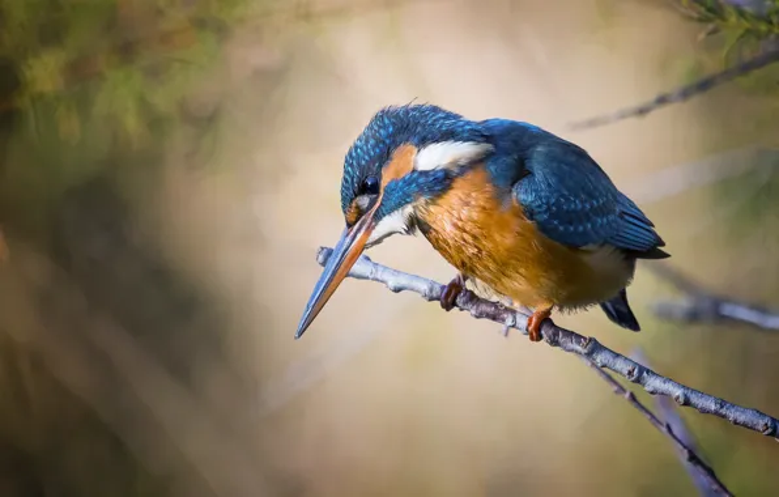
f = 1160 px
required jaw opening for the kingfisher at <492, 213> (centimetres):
5.3
